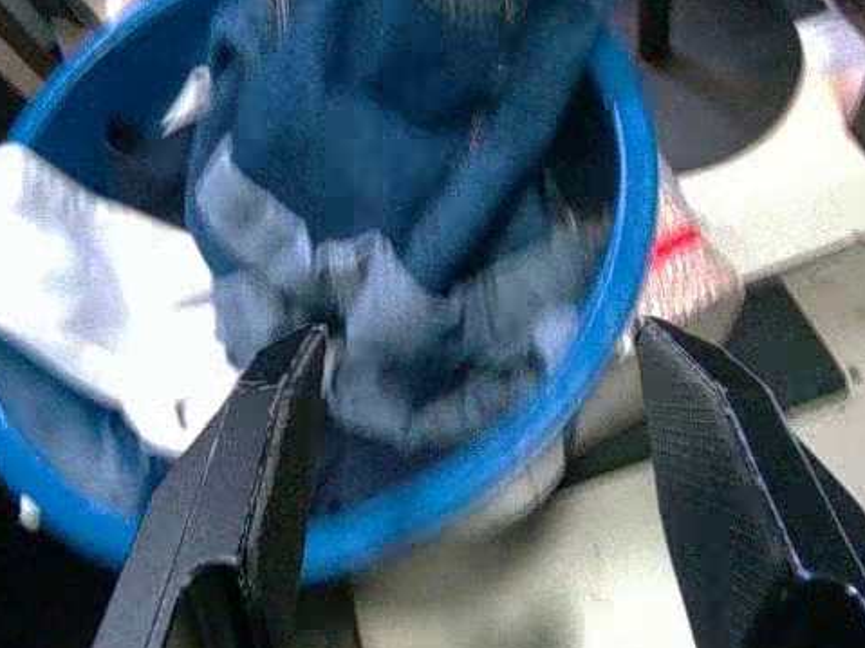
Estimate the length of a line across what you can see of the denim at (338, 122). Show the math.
Real size ≈ 15.5 cm
Edge pixels: (210, 112), (554, 141)
Size in the image = √((554 − 210)² + (141 − 112)²) = 345 px
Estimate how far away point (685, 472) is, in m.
0.094
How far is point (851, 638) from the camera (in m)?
0.064
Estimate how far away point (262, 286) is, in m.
0.338
